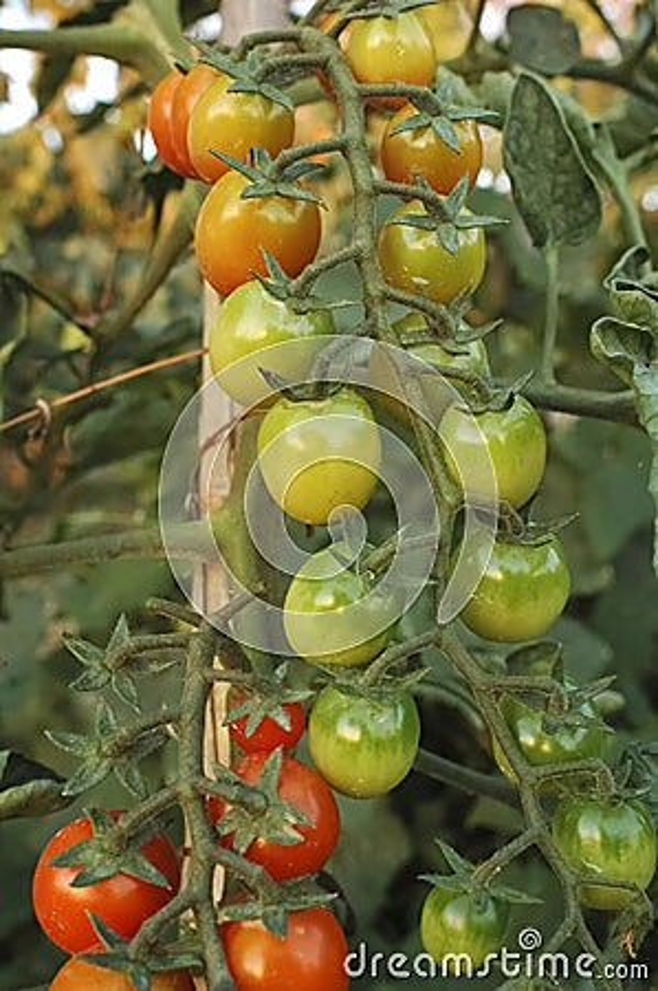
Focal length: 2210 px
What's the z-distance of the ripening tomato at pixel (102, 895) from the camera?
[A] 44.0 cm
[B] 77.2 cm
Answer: A
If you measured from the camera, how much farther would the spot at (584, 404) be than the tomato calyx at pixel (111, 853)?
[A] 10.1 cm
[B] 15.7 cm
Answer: B
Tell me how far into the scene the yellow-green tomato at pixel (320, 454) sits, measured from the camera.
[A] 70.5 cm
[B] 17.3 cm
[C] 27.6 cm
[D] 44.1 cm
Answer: D
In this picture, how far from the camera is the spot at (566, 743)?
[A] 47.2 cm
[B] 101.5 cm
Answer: A
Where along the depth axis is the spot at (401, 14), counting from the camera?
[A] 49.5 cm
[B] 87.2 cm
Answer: A
